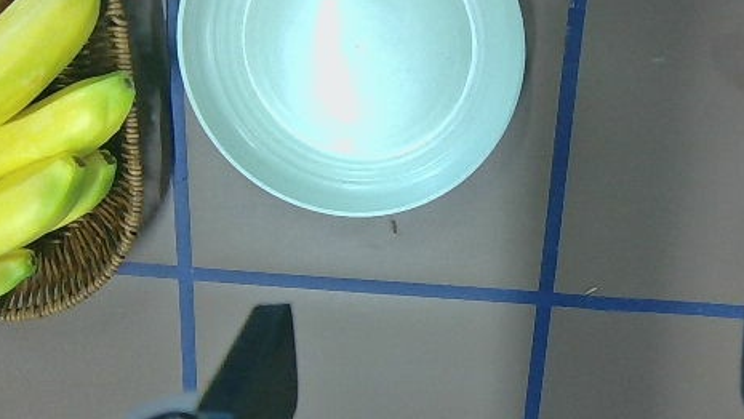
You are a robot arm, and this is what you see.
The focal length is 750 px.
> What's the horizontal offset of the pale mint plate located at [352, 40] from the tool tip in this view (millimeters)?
83 mm to the left
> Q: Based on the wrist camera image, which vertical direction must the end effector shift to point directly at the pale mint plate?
up
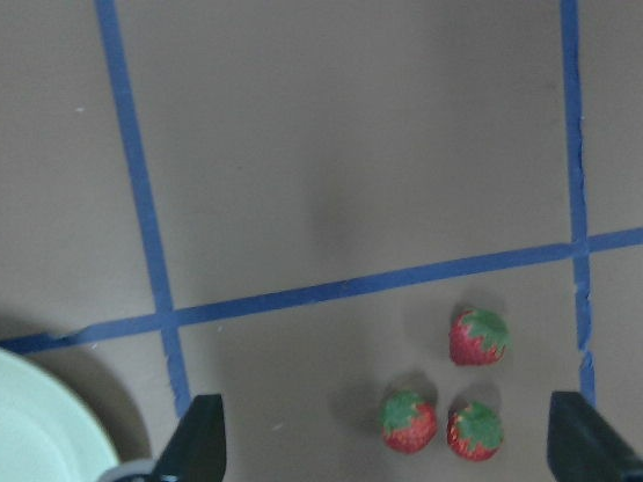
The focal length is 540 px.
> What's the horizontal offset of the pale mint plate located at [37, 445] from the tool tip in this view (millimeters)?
184 mm to the left
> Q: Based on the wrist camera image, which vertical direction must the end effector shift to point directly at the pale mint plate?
down
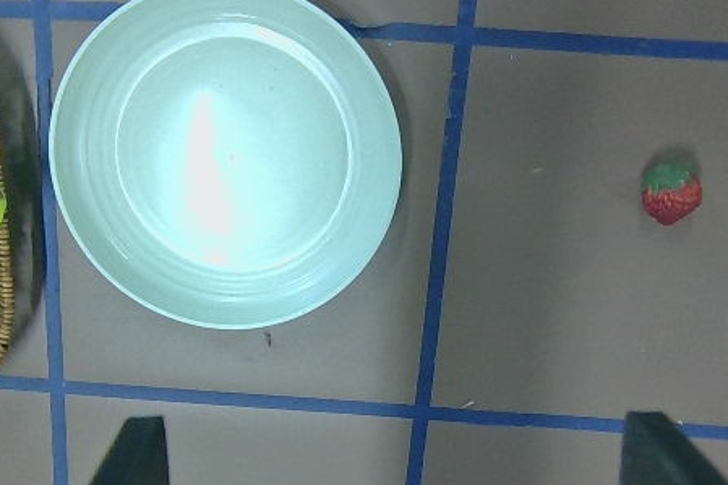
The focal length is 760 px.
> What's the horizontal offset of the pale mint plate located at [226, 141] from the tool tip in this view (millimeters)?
83 mm to the left
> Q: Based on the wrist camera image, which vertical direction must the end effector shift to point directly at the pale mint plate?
up
